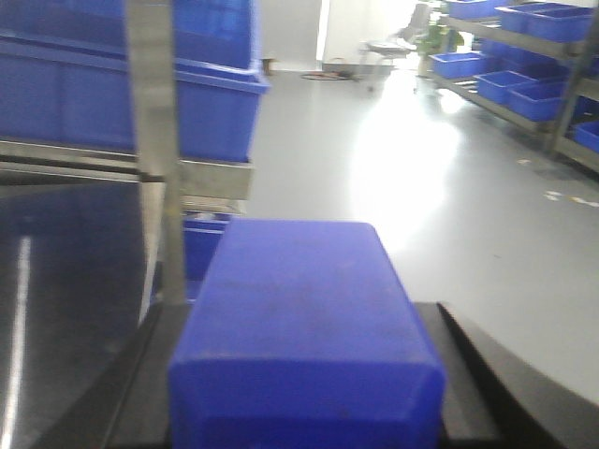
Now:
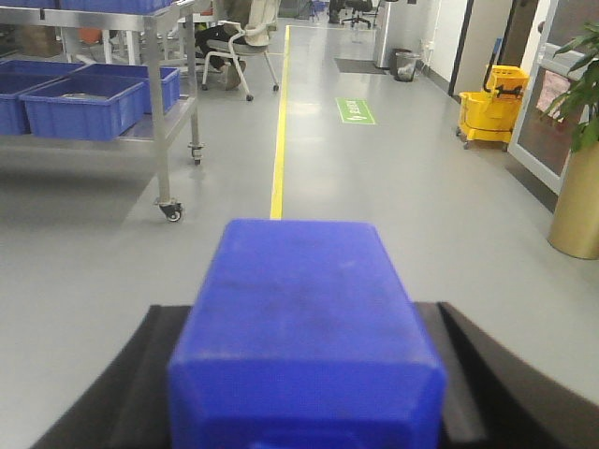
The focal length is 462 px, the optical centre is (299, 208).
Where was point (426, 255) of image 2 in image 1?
[495, 237]
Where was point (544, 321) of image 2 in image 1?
out of view
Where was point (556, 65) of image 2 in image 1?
out of view
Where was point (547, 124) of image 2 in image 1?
out of view
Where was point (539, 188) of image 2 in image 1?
out of view
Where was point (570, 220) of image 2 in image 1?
out of view
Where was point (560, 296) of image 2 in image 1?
out of view
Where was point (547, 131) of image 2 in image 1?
out of view
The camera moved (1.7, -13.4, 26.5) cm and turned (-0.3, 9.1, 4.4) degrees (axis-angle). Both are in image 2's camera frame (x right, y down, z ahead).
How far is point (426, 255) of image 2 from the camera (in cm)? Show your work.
Same point in image 1: (495, 237)
Lens distortion: small
With the camera's turn undone = (495, 237) rotated by (0.3, -9.1, -4.4) degrees = (415, 222)
Shift in y = 222 - 255 = -33 px
Pixels from centre = 222 - 208 = 14 px
Depth = (focal length · move down - pixels from centre · move ahead) / shift = (462 · (-13.4) - 14 · 26.5) / (-33) = (-6190.8 - 371) / (-33) = -6561.8 / (-33) = 198.8 cm
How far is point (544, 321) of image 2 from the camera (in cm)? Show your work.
Same point in image 1: out of view, so can't triangulate
Estimated depth ≈ 162.8 cm
